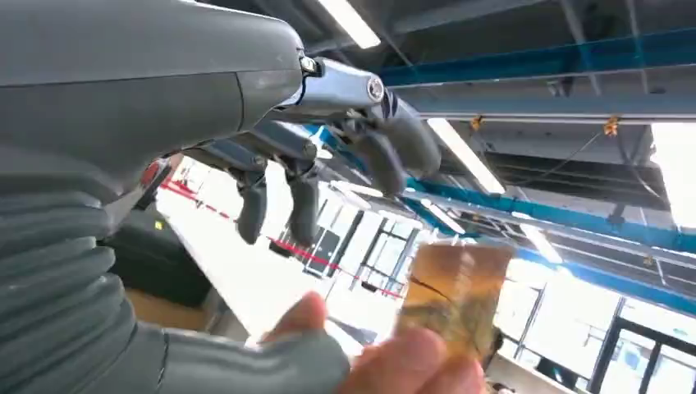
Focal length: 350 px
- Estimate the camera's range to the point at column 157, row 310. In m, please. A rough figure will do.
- Looks like 0.68 metres.
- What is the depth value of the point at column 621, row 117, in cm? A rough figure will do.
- I'd say 203 centimetres.
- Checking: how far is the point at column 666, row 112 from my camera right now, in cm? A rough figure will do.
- That's 188 centimetres.
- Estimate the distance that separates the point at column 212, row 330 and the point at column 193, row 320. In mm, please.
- Straight line: 65 millimetres.
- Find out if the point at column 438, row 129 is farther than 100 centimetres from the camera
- Yes
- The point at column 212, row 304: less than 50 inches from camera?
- Yes
